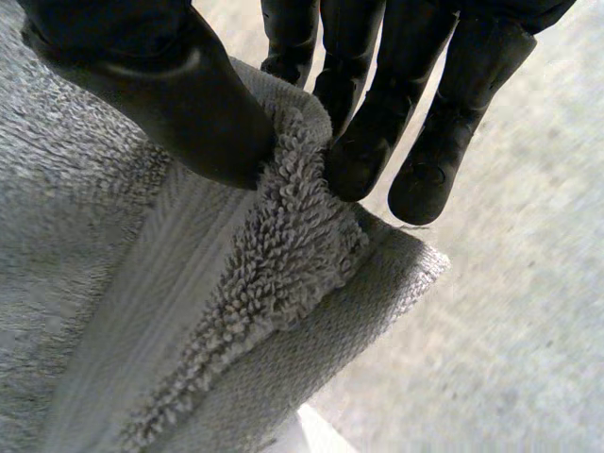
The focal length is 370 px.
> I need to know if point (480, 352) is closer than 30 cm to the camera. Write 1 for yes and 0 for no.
0
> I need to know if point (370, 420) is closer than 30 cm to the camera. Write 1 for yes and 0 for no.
0
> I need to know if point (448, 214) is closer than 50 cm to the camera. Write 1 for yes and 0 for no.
0
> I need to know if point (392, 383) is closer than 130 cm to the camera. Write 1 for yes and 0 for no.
1
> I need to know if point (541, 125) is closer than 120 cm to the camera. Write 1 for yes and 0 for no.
1
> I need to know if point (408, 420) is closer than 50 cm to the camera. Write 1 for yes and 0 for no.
0
